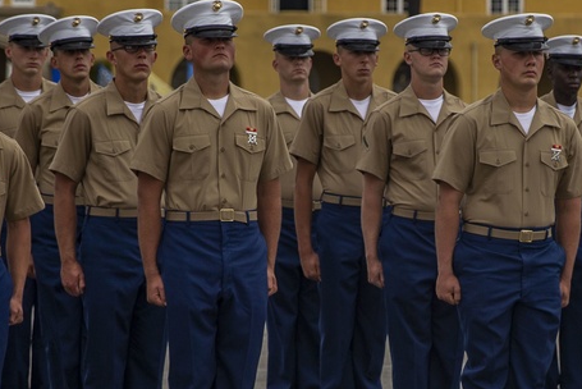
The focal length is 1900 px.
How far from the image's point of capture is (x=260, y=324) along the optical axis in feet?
28.8

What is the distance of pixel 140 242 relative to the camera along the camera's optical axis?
9.09 metres

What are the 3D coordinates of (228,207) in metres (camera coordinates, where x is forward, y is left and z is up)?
(8.77, 0.29, -0.06)

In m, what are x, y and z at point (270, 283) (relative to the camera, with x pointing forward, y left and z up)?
(8.92, 0.10, -0.42)

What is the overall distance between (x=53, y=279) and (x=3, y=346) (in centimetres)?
183

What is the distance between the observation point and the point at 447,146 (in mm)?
9137

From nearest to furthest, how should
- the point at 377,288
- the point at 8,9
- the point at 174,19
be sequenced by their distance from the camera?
the point at 174,19, the point at 377,288, the point at 8,9

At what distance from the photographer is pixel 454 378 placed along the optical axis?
9972mm

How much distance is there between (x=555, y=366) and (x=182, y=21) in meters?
4.27

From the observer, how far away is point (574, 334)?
11732 millimetres

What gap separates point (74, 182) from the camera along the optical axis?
984cm

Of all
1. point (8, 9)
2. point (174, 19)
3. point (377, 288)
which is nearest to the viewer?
point (174, 19)

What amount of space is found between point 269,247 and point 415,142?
1511 millimetres

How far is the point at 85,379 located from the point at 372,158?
6.33 ft

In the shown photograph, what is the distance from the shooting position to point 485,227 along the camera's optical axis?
359 inches

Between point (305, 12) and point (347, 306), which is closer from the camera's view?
point (347, 306)

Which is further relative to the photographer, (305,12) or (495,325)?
(305,12)

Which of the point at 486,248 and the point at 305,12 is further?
the point at 305,12

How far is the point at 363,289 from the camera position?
11069 millimetres

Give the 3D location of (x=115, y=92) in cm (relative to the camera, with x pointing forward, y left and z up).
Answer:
(997, 92, 53)

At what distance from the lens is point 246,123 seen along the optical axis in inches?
349

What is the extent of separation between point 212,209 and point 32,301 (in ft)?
9.15

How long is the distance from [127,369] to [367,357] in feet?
5.75
